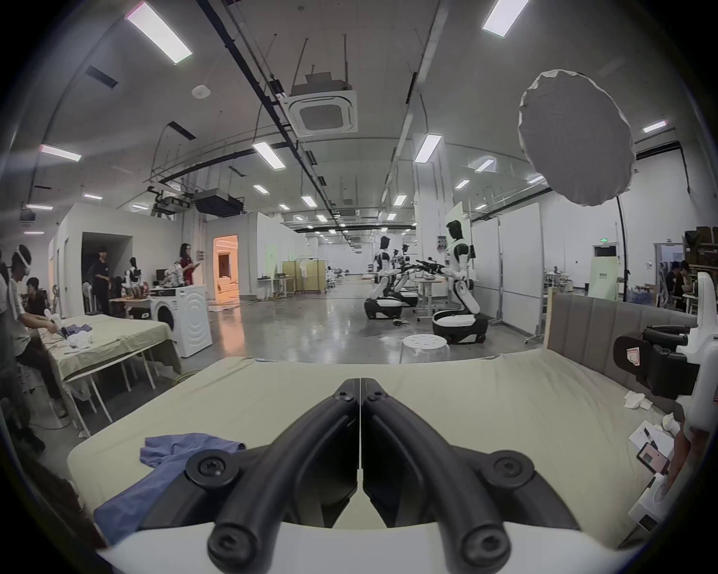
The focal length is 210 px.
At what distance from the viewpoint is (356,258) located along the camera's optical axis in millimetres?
7807

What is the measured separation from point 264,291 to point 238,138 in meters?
4.798

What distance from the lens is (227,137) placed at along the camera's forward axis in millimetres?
3746

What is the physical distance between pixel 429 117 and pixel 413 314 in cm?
512.9

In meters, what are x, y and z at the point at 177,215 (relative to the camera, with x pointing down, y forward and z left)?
(-2.557, 5.432, 6.450)

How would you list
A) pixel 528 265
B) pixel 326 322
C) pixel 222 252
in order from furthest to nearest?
pixel 222 252
pixel 326 322
pixel 528 265

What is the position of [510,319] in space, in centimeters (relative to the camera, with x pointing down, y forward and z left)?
(49.4, 272.6, -233.6)

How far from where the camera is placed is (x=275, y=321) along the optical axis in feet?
12.967

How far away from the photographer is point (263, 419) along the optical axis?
580mm

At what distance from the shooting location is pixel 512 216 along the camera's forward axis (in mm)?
2522

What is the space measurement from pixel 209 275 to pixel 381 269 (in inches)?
250.28

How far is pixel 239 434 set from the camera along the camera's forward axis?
488 millimetres

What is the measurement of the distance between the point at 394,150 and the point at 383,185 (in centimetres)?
226.7

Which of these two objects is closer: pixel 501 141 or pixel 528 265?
pixel 528 265

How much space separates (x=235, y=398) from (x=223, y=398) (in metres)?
0.051

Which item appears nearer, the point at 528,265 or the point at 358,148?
the point at 528,265

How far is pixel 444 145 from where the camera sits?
543.2cm

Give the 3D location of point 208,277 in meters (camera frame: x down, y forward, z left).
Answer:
(-0.376, 6.471, 5.495)

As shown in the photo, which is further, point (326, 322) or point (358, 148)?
point (358, 148)

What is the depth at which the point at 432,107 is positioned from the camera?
3.817 meters

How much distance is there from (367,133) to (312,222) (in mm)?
4136

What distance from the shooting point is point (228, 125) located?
334.9 centimetres

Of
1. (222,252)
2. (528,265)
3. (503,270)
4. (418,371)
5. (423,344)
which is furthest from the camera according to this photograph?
(222,252)
